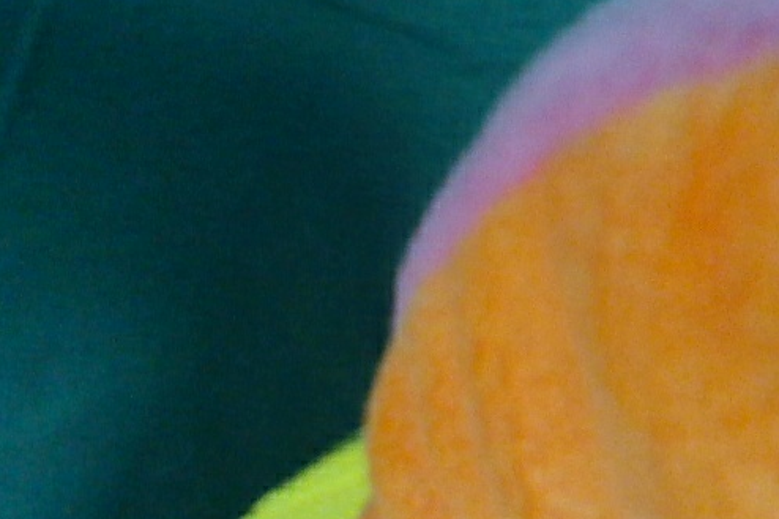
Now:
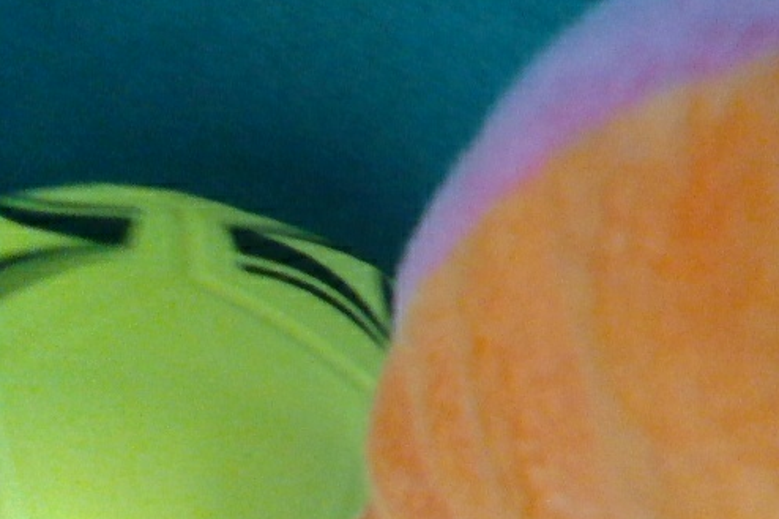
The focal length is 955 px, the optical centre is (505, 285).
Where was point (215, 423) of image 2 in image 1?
out of view
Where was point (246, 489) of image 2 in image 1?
out of view
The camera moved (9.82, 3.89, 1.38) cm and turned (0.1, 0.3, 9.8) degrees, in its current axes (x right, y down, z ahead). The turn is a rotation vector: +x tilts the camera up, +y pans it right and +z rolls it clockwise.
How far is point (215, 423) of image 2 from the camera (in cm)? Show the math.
In image 1: out of view, so can't triangulate
Depth by eye ≈ 13.6 cm
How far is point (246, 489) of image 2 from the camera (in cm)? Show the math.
In image 1: out of view, so can't triangulate
Depth by eye ≈ 13.3 cm
